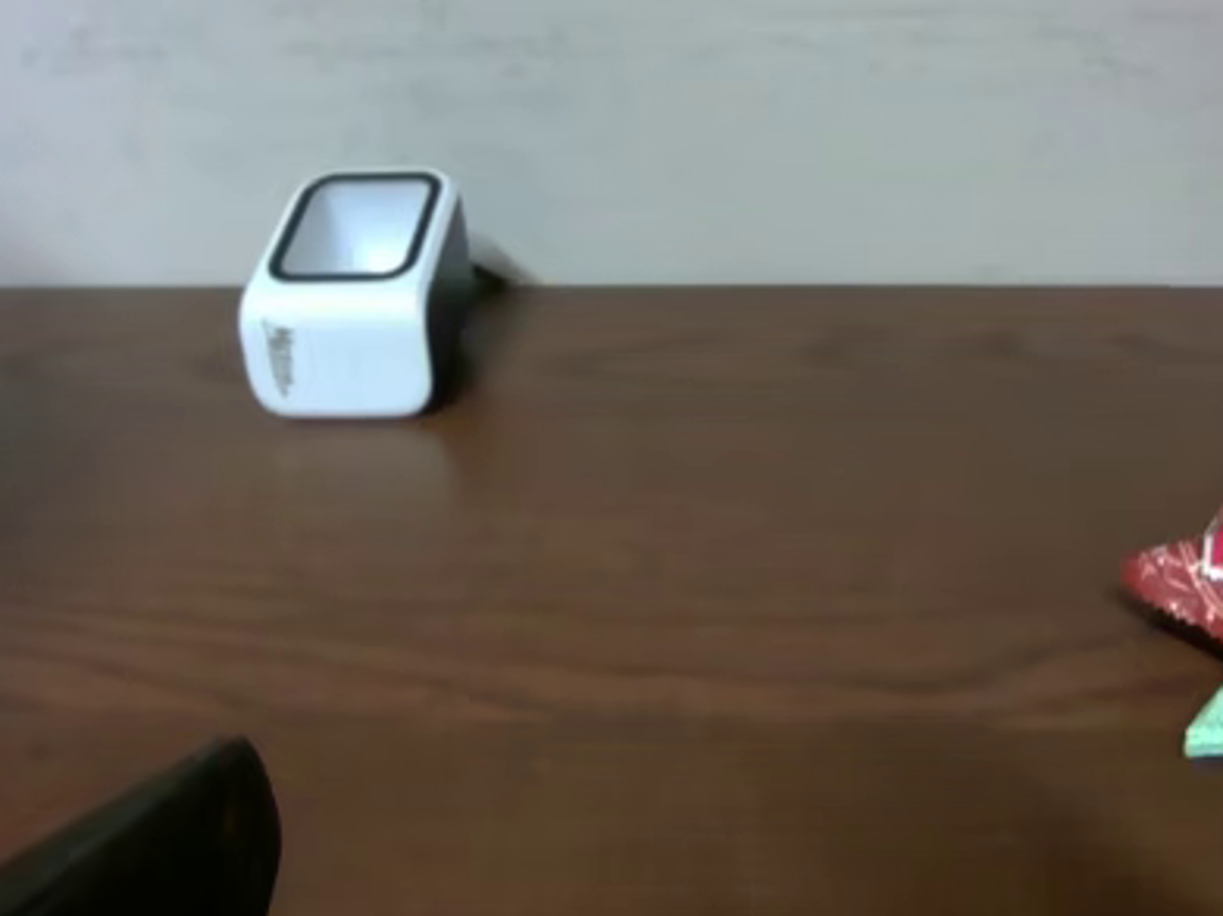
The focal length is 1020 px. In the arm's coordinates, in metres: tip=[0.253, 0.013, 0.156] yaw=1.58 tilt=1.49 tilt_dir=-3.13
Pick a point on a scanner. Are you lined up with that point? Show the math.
Scanner: at (348, 295)
Going straight down, the gripper lands: below the picture
Gap right in the picture ≈ -0.192 m
Gap up in the picture ≈ 0.366 m
Picture right, in the arm's axes = (cos(yaw), sin(yaw)) = (cos(1.58), sin(1.58)) = (-0.009, 1.000)
Picture up, in the arm's axes = (-sin(yaw), cos(yaw)) = (-1.000, -0.009)
Move = gap right × picture right + gap up × picture up = -0.192 × (-0.009, 1.000) + 0.366 × (-1.000, -0.009) = (-0.364, -0.195) m
New position = tip + move = (0.253, 0.013) + (-0.364, -0.195) = (-0.111, -0.182) m
Distance to move = √((-0.364)² + (-0.195)²) = 0.413 m
Lined up (within 0.02 m)? 0.413 ≥ 0.02, so no
